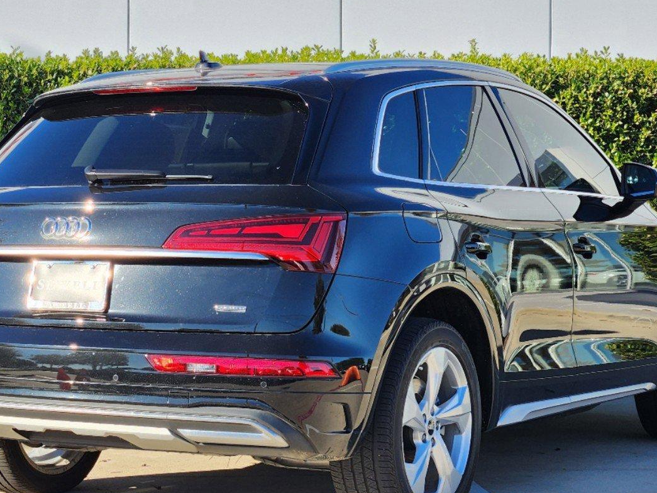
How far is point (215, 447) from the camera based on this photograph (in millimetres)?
4432

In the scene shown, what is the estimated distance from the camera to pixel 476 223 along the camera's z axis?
5.23 metres

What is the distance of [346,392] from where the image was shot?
4.41 meters

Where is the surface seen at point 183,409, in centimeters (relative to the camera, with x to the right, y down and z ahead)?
(-49, 54, 437)

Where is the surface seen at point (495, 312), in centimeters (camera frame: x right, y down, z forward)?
(67, 26, 530)

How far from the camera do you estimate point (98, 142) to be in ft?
16.2

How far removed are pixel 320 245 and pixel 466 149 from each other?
1346 millimetres

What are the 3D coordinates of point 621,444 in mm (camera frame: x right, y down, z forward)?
(1595, 1077, 7198)

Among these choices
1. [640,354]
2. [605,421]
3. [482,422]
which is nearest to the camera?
[482,422]

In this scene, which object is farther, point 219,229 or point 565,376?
point 565,376

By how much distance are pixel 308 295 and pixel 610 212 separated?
2549mm

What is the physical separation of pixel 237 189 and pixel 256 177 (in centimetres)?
11

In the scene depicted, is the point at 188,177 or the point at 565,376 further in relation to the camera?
the point at 565,376

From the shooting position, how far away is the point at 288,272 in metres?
4.35

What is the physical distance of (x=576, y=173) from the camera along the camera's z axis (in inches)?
253

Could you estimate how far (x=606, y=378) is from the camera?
6.29 meters

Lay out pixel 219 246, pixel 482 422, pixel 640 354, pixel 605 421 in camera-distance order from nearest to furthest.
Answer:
pixel 219 246
pixel 482 422
pixel 640 354
pixel 605 421

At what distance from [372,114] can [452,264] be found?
2.11ft

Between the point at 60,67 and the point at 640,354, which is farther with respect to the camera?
the point at 60,67

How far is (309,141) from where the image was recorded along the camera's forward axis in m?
4.67

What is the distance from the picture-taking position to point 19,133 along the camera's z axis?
5.24m

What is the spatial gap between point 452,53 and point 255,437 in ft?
28.0

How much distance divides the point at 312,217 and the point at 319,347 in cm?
43
